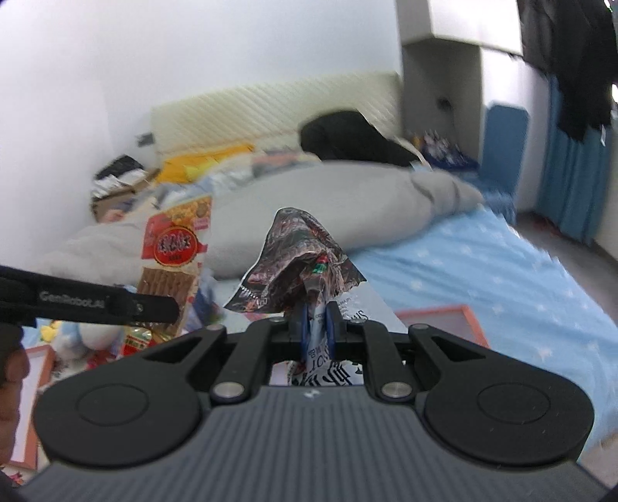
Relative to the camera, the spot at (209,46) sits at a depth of 161.8 centimetres.
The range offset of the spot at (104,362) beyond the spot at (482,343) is 12.0 centimetres.
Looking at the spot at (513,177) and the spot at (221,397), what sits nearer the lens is the spot at (221,397).
